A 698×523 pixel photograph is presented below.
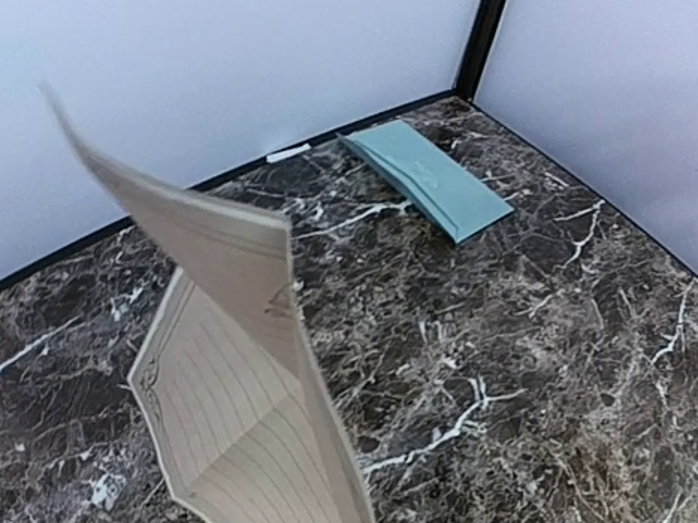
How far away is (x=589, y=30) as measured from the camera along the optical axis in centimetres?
64.4

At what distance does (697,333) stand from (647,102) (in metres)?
0.331

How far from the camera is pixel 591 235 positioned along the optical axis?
617 mm

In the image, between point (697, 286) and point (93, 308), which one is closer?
point (93, 308)

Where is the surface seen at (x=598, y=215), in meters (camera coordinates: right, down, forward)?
(0.343, -0.065, 0.648)

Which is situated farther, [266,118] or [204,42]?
[266,118]

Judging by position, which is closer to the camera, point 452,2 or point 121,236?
point 121,236

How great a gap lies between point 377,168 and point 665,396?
0.430 metres

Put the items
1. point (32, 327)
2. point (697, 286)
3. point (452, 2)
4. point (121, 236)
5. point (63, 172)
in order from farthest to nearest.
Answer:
1. point (452, 2)
2. point (697, 286)
3. point (121, 236)
4. point (63, 172)
5. point (32, 327)

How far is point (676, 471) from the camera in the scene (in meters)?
0.404

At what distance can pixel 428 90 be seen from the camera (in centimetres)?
80.5

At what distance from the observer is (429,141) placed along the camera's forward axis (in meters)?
0.697

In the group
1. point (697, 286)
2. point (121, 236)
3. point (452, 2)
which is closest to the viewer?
point (121, 236)

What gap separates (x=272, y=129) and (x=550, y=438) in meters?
0.478

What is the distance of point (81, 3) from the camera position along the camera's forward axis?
0.365 metres

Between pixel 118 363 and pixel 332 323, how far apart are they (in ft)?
0.654

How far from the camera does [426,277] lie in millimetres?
530

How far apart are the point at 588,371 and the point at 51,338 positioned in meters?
0.524

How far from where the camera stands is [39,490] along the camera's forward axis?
327mm

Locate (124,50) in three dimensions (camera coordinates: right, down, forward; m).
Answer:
(-0.211, -0.199, 0.425)

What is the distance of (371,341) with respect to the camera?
468mm

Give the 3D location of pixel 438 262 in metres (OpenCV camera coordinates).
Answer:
(0.096, 0.001, 0.545)

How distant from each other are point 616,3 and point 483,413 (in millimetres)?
582
